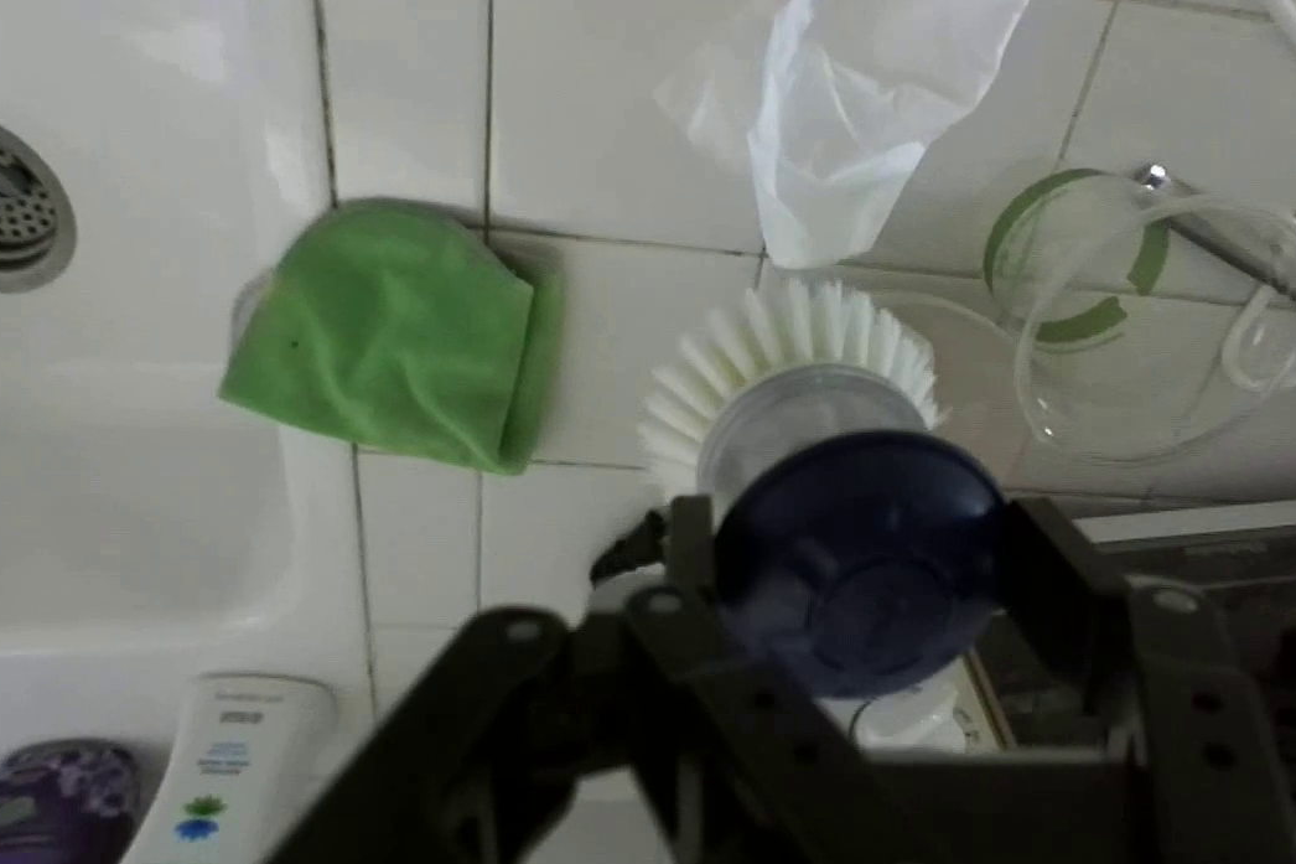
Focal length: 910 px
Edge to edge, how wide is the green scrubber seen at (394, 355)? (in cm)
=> 11.4 centimetres wide.
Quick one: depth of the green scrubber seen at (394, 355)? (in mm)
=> It's about 359 millimetres away.
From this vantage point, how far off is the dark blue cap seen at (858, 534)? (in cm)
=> Approximately 15.1 centimetres.
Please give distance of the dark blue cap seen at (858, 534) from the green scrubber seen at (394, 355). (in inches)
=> I get 10.2 inches.
